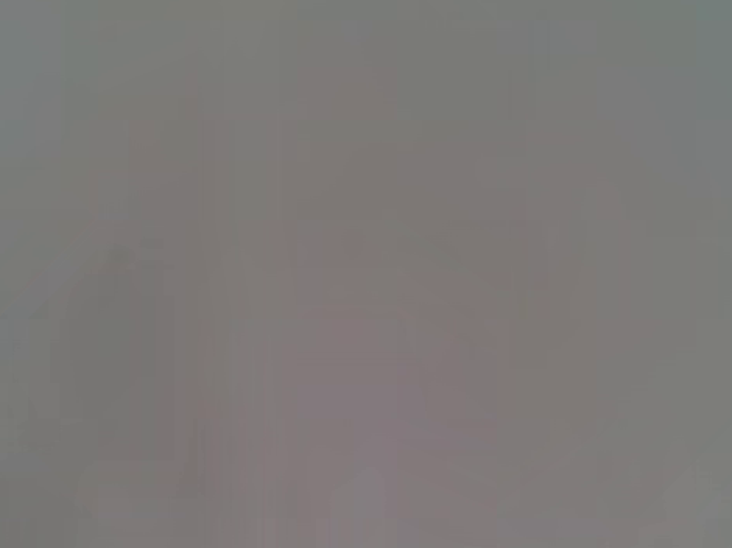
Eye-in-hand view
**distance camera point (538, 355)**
18.6 in.

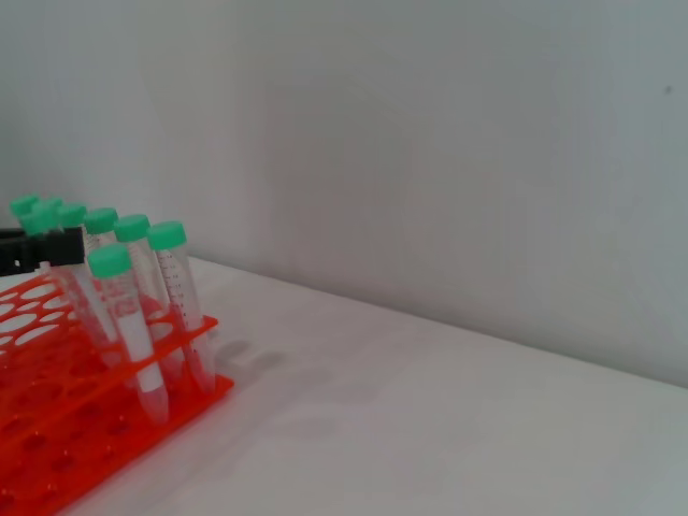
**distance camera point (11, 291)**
19.4 in.

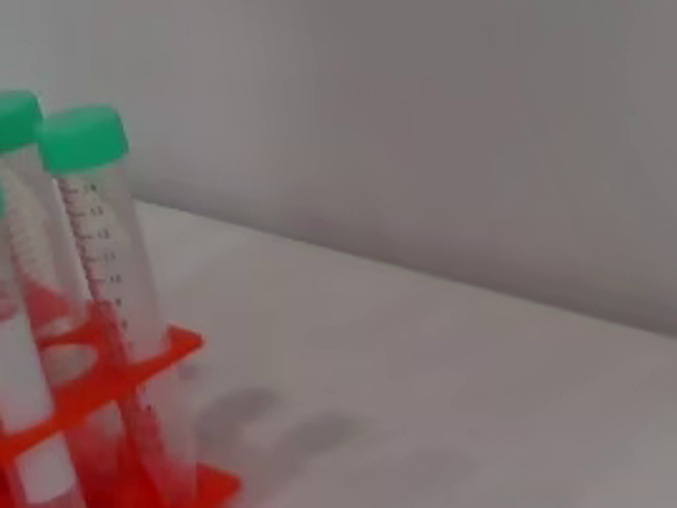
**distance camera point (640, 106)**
18.0 in.

